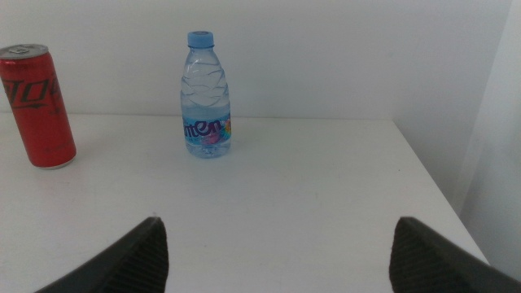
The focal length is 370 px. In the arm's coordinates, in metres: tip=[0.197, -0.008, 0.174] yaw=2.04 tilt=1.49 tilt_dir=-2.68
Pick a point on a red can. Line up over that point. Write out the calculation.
Red can: pixel (35, 105)
Where the gripper would land: below the image
Offset right in the image ~ -0.276 m
Offset up in the image ~ 0.327 m
Image right, in the arm's axes = (cos(yaw), sin(yaw)) = (cos(2.04), sin(2.04)) = (-0.452, 0.892)
Image up, in the arm's axes = (-sin(yaw), cos(yaw)) = (-0.892, -0.452)
Move = offset right * image right + offset up * image up = -0.276 * (-0.452, 0.892) + 0.327 * (-0.892, -0.452) = (-0.167, -0.394) m
Goal = tip + move = (0.197, -0.008) + (-0.167, -0.394) = (0.030, -0.402) m
Length of the move = sqrt((-0.167)**2 + (-0.394)**2) = 0.428 m
Lined up before moving (within 0.02 m)? 0.428 >= 0.02, so no
